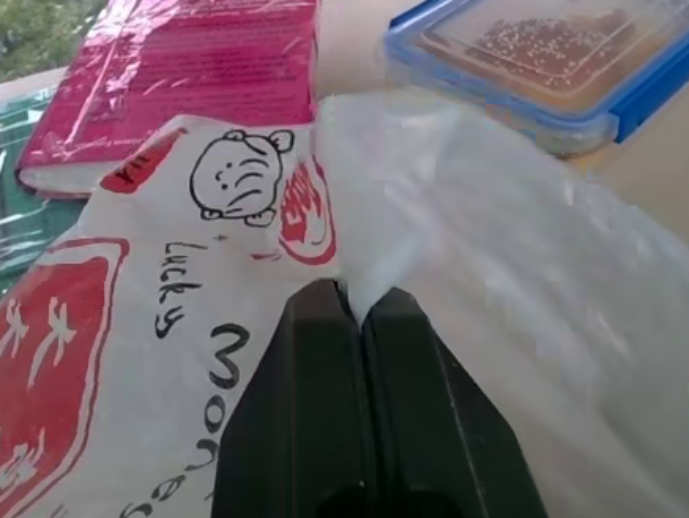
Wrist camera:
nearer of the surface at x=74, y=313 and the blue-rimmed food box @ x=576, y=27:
the surface at x=74, y=313
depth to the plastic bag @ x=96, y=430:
10.3 cm
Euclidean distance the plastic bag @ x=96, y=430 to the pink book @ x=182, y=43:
27.7 cm
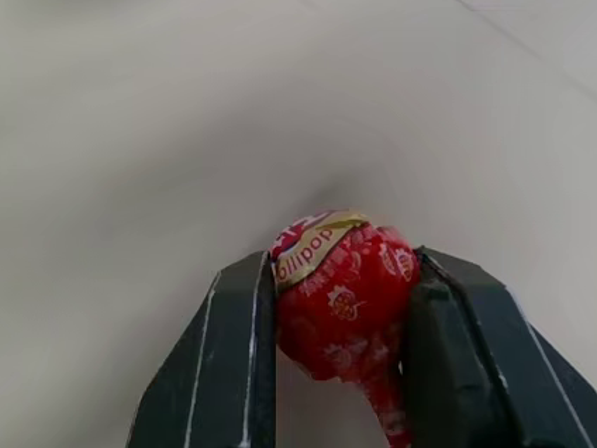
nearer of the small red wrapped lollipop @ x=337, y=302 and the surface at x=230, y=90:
the small red wrapped lollipop @ x=337, y=302
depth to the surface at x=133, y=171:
11.4 cm
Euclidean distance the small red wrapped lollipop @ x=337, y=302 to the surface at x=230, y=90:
6.6 cm
